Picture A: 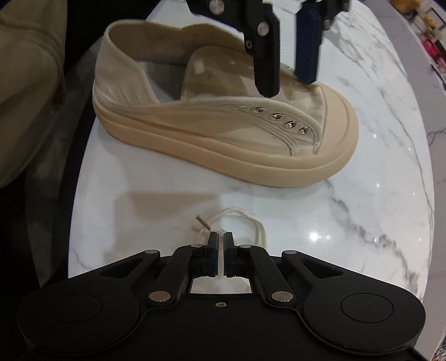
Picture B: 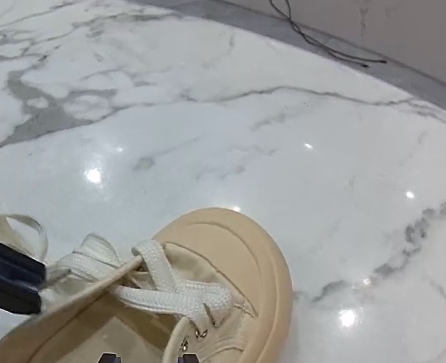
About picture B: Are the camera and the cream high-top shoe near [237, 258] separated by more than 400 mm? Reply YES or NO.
NO

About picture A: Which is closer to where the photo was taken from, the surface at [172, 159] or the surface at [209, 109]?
the surface at [209, 109]

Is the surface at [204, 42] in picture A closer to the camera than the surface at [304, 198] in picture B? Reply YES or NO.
YES

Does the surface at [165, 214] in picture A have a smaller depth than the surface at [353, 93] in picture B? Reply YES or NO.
YES

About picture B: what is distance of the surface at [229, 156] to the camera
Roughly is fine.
404 mm

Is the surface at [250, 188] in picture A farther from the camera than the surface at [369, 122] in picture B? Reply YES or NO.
NO

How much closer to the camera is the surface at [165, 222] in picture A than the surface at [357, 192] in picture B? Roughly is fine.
209 mm

